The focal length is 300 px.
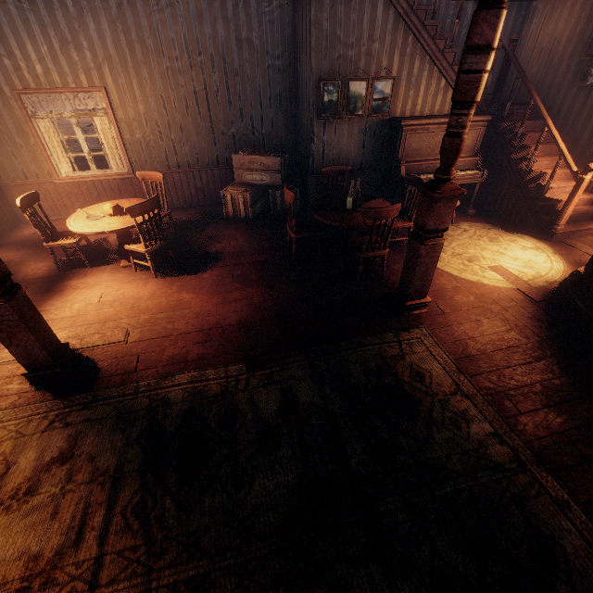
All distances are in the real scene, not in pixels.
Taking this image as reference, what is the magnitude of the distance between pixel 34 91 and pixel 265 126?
434cm

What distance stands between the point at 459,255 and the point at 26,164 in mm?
8783

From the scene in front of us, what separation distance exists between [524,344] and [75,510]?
477 cm

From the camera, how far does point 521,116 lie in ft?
21.2

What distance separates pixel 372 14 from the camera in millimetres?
5047

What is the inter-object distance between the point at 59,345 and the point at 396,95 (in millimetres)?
6966

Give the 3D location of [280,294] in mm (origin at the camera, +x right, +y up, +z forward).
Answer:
(-244, 35, 4457)

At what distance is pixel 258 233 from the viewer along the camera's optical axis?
612 cm

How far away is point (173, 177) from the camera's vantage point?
6.93 metres

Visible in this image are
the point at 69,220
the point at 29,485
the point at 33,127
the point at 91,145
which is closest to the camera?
the point at 29,485

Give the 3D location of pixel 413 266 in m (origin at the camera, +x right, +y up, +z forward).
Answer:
(1.45, 0.37, 3.67)

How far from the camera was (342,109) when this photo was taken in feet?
19.0

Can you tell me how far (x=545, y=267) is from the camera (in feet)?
16.0

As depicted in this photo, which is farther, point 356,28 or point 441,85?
point 441,85

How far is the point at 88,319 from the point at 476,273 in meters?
5.84

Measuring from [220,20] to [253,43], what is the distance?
662 millimetres

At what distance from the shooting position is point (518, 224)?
20.5 feet

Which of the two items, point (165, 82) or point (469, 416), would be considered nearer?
point (469, 416)

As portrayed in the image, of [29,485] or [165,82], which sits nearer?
[29,485]

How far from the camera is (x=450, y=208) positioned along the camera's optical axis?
3.21m

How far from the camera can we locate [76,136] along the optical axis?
611 centimetres

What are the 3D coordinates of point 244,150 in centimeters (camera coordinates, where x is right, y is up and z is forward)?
(-116, 323, 655)

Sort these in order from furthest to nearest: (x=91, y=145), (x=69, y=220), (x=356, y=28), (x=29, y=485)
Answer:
1. (x=91, y=145)
2. (x=356, y=28)
3. (x=69, y=220)
4. (x=29, y=485)
